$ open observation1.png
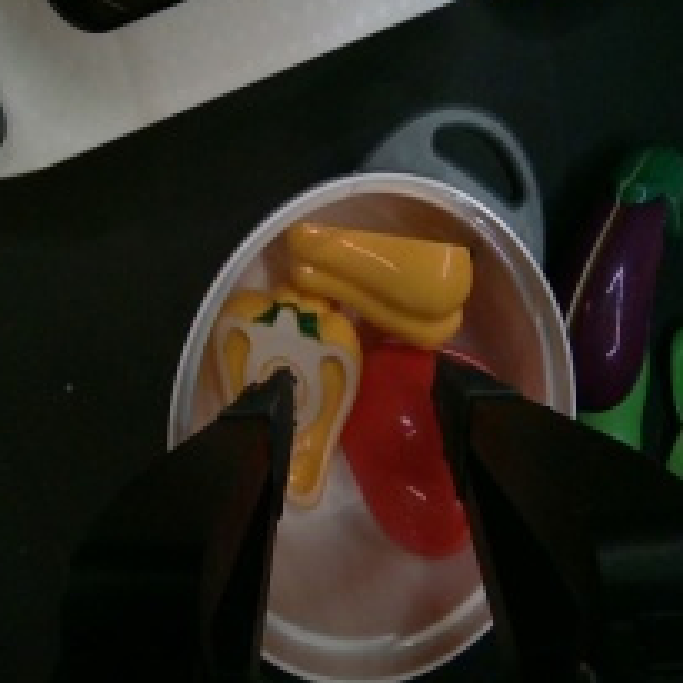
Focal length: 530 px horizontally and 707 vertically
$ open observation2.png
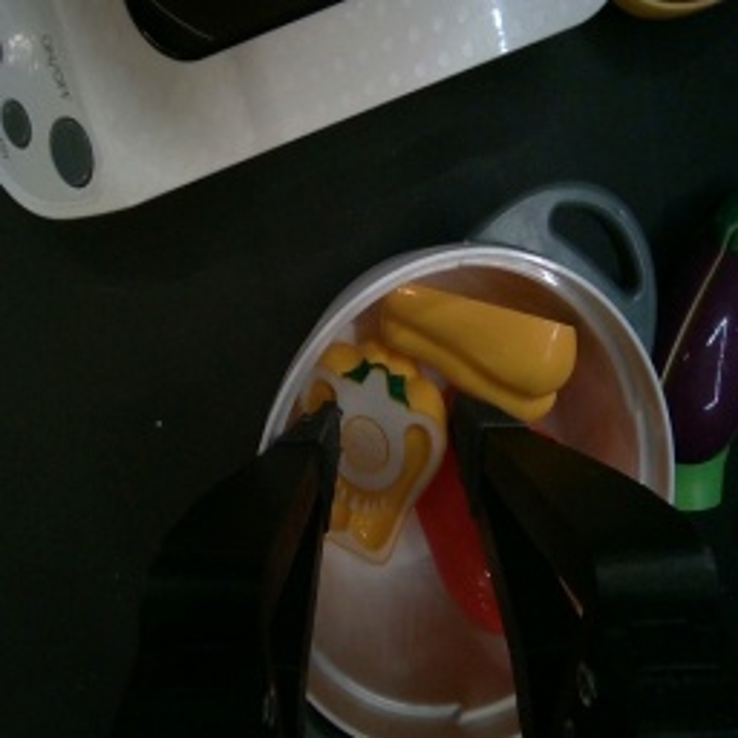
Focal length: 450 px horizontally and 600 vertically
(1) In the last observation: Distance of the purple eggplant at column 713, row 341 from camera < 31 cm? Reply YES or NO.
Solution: YES
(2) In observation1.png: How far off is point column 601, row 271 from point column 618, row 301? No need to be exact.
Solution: ~1 cm
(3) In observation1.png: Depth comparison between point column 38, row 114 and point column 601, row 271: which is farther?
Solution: Point column 601, row 271
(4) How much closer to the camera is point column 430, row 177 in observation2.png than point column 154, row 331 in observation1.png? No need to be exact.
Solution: 3 cm
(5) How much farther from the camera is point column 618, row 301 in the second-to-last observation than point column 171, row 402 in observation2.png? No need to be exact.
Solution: 3 cm
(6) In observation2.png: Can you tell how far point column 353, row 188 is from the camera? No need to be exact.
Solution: ~15 cm
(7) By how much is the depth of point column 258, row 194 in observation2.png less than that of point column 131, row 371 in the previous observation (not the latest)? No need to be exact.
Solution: 4 cm
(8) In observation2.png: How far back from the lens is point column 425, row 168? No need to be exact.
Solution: ~16 cm
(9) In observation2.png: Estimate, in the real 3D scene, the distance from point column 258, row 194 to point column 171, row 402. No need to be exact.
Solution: ~6 cm
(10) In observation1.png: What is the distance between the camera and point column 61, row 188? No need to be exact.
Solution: ~17 cm
